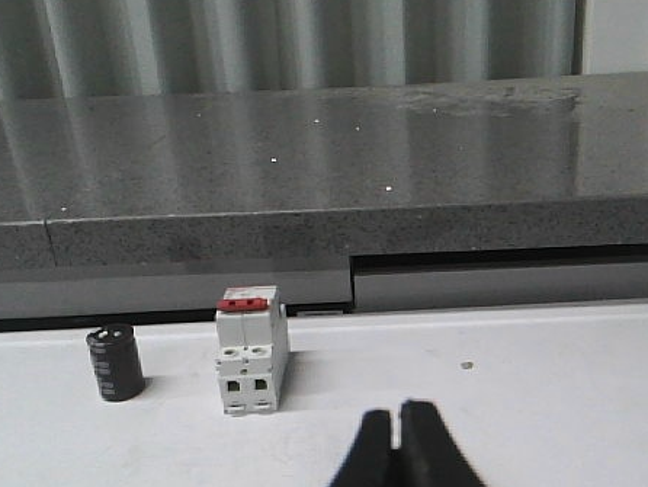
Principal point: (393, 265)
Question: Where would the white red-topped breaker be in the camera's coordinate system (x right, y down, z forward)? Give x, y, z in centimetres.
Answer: [-9.1, 5.6, 45.5]

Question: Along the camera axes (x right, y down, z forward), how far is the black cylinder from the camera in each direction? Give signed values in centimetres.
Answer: [-18.5, 6.6, 47.9]

